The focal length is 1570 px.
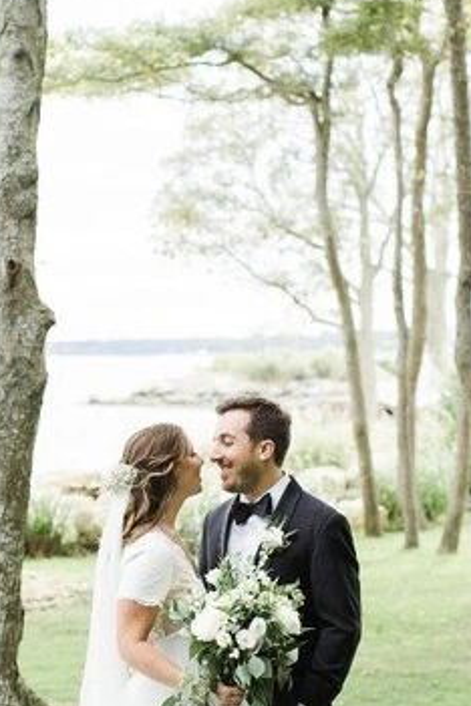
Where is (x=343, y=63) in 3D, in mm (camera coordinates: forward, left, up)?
(22571, -1504, 4065)

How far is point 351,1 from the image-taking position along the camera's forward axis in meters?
20.1

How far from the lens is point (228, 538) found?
5228 mm

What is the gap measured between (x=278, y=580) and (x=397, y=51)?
15.2 meters

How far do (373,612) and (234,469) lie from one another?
1007 cm

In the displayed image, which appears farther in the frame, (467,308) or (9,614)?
(467,308)

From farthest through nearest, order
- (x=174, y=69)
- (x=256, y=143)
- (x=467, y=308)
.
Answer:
(x=256, y=143)
(x=174, y=69)
(x=467, y=308)

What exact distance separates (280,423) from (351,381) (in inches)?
699

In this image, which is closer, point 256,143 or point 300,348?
point 256,143

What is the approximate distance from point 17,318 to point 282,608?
180 inches

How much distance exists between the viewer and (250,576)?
4.74 meters

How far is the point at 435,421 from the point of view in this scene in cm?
2761

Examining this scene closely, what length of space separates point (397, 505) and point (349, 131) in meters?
8.71

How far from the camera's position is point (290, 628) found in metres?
4.65

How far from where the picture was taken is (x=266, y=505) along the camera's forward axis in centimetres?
511

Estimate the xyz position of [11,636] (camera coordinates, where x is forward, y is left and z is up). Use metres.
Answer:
(9.08, 1.31, -1.66)

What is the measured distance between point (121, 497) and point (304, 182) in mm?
23326

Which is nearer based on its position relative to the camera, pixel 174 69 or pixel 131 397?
pixel 174 69

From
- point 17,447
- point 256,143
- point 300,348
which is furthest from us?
point 300,348

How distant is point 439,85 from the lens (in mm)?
27188

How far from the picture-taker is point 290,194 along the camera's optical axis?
27.9 m

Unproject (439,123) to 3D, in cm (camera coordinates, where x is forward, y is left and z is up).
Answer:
(2895, -367, 412)

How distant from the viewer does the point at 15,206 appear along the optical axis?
8962 millimetres
